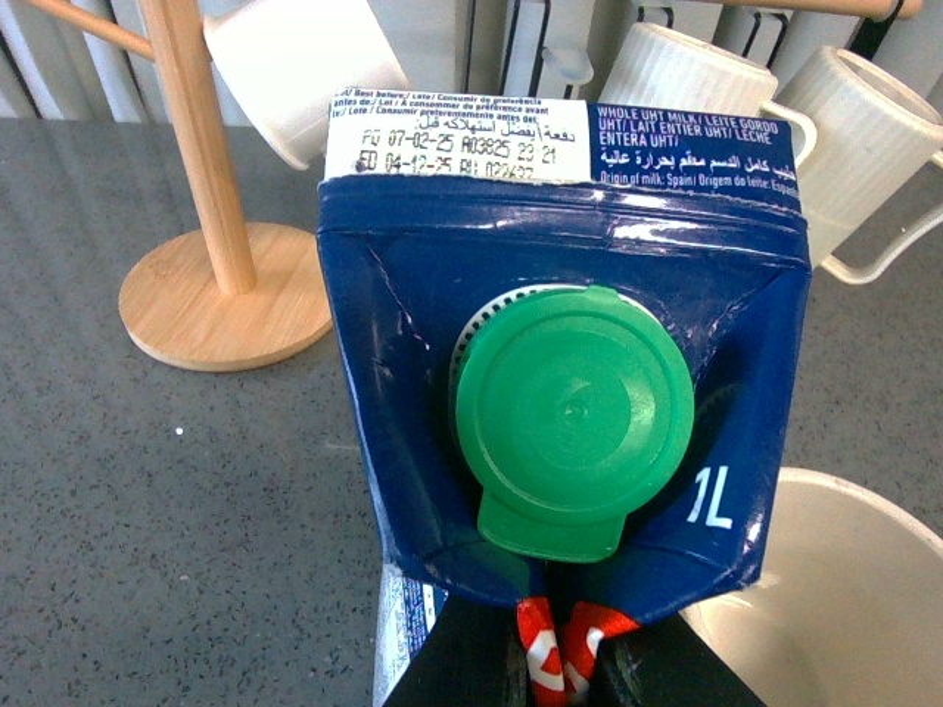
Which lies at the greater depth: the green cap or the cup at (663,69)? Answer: The cup.
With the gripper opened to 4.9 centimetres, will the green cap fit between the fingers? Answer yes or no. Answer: Yes.
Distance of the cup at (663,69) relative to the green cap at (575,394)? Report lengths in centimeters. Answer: Approximately 25 centimetres.
